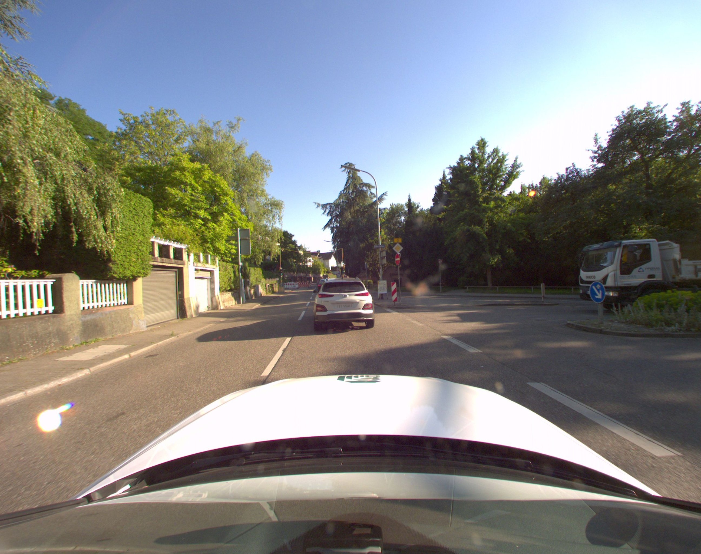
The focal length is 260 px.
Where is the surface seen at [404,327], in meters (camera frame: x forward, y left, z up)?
(7.90, -1.48, -1.56)

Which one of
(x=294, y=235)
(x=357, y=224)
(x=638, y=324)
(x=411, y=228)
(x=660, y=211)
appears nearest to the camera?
(x=638, y=324)

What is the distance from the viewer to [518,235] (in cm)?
2250

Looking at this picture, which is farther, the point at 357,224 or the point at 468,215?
the point at 357,224

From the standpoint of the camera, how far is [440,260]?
2499 cm

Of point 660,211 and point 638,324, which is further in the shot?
point 660,211

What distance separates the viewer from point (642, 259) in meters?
10.1

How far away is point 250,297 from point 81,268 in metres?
15.9

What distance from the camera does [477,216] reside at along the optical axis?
2405 cm

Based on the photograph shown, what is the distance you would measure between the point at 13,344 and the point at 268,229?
21.8 metres

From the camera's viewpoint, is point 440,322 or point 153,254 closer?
point 440,322

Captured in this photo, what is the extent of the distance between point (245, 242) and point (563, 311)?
19.5 meters

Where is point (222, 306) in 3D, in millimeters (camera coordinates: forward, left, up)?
(16804, 8485, -1939)

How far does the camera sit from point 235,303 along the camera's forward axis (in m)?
19.2

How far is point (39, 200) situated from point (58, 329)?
316cm

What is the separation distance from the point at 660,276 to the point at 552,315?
386 cm

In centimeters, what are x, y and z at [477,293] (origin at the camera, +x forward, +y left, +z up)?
(2267, -1058, -158)

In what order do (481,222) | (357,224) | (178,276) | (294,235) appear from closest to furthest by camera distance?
(178,276)
(481,222)
(357,224)
(294,235)

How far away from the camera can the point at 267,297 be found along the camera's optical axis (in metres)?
26.0

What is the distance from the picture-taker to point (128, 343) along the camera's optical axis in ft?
22.7

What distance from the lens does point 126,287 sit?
29.1 feet

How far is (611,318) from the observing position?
814cm

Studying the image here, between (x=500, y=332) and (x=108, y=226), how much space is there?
10.3 metres
